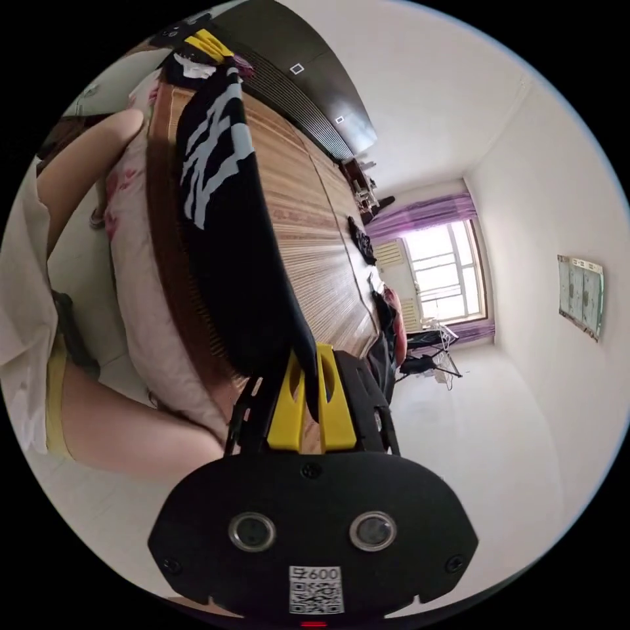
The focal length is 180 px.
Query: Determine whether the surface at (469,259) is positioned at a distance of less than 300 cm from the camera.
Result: No
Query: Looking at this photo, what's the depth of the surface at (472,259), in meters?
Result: 4.578 m
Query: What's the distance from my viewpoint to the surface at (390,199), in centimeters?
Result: 484.4 cm
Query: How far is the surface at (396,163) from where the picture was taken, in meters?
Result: 3.023 m
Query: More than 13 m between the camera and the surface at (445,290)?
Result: No
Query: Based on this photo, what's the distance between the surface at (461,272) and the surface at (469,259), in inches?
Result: 20.9 in
